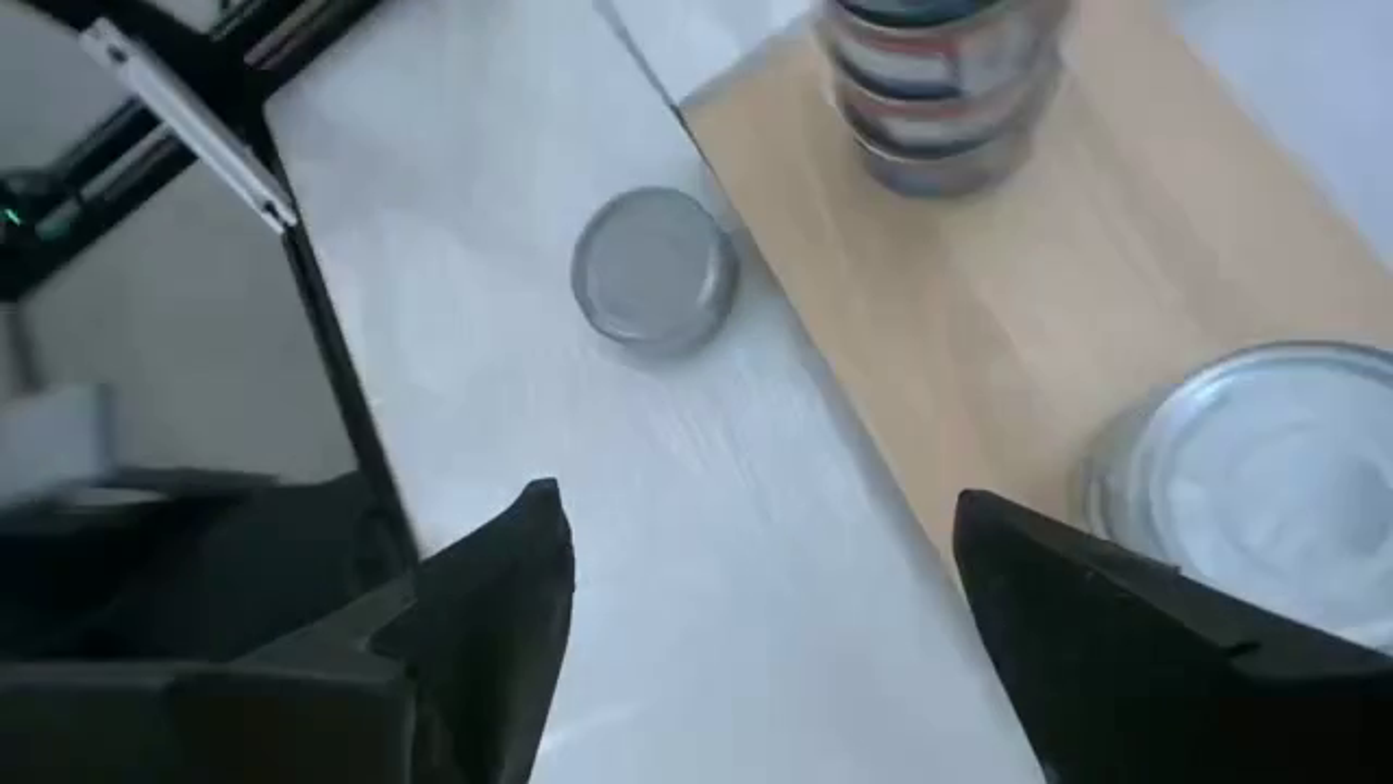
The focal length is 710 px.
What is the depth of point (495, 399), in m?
0.427
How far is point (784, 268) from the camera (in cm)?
32.4
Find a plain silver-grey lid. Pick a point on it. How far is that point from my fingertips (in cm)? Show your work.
Where the fingertips would meet: pixel (772, 515), depth: about 10.9 cm
Plain silver-grey lid: pixel (656, 268), depth: about 36.3 cm
Forward = object depth - fingertip depth = 36.3 - 10.9 = 25.4 cm
Right of the fingertips: about -3.5 cm
Down from the fingertips: about -8.3 cm
Straight-line distance = sqrt(forward^2 + right^2 + down^2) = sqrt(25.4^2 + (-3.5)^2 + (-8.3)^2) = 26.9 cm
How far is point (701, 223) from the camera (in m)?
0.357
